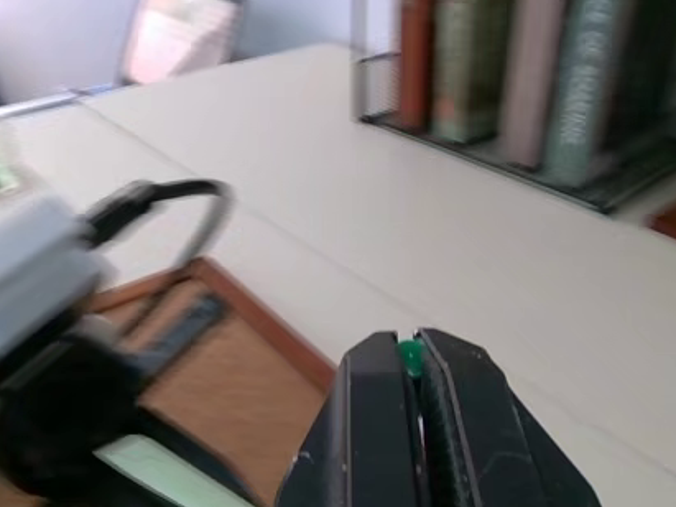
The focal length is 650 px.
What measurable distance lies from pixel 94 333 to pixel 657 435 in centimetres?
26.4

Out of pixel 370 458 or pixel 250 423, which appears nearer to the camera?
pixel 370 458

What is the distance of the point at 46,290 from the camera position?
17.2 centimetres

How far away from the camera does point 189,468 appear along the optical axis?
0.663 ft

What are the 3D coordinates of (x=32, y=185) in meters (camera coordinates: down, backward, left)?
(-0.059, -0.568, 0.267)

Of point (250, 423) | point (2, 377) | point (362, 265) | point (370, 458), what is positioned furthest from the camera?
point (362, 265)

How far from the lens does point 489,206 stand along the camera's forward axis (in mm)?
511

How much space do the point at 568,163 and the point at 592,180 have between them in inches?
1.06

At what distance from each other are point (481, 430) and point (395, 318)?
322mm

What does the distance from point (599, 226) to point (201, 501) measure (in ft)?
1.26

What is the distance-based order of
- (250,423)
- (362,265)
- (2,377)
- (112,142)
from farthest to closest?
(112,142)
(362,265)
(250,423)
(2,377)

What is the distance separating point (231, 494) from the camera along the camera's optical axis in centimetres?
19.7

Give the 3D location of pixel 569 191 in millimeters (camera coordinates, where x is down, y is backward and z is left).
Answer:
(-48, -517, -184)

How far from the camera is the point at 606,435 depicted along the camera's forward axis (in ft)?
1.01

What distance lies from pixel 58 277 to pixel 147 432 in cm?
6.7

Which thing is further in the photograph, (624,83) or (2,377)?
(624,83)

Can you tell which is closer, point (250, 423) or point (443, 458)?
point (443, 458)

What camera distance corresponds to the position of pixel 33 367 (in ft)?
0.60

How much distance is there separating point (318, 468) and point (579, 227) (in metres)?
0.45

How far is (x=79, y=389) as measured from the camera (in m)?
0.19

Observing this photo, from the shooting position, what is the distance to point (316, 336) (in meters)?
0.37

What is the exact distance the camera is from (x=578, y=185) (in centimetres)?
52.6

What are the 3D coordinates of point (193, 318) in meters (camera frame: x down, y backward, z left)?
(0.024, -0.236, 0.053)
